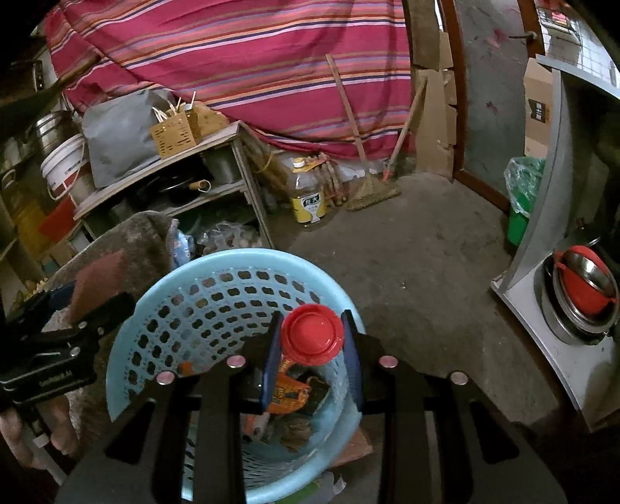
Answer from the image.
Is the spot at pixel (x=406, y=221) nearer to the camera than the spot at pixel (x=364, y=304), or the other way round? The spot at pixel (x=364, y=304) is closest.
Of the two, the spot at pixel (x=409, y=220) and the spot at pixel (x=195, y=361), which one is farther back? The more distant is the spot at pixel (x=409, y=220).
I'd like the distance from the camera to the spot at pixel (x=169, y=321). Around 24.9 centimeters.
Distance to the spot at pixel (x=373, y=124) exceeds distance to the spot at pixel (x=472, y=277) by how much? About 38.8 centimeters.
